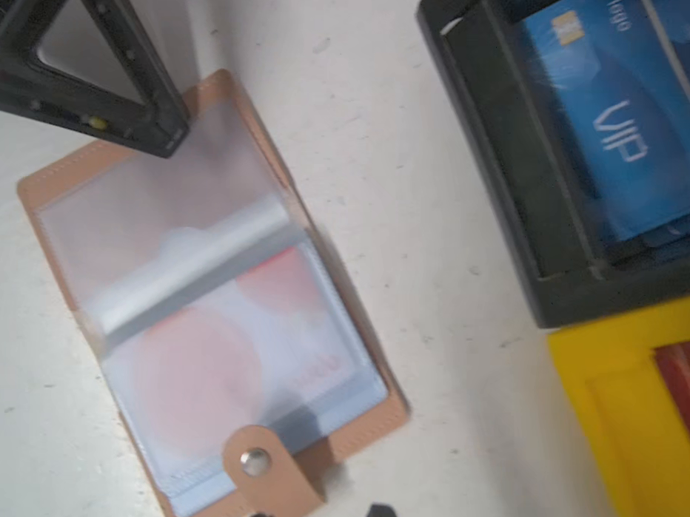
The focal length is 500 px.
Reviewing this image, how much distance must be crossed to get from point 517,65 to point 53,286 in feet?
0.658

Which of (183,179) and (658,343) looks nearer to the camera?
(658,343)

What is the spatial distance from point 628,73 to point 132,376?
0.216 meters

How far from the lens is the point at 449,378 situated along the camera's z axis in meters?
0.206

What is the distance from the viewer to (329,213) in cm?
21.2

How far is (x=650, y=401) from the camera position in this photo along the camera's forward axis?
0.161 meters

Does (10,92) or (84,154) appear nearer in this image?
(10,92)

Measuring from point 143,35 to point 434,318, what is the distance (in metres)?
0.148

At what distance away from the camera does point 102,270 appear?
0.199 m

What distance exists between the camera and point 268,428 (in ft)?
0.628

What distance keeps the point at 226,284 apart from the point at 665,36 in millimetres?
186

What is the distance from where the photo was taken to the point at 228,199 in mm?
208

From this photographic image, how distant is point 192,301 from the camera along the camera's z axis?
0.195 m

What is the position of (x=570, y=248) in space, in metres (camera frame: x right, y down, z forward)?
(0.070, -0.003, 0.170)

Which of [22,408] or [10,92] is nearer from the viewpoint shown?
[10,92]

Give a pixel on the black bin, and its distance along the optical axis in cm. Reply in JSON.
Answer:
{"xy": [488, 143], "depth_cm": 17.8}

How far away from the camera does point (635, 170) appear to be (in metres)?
0.195

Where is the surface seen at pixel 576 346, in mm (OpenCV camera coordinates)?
(68, 25, 163)
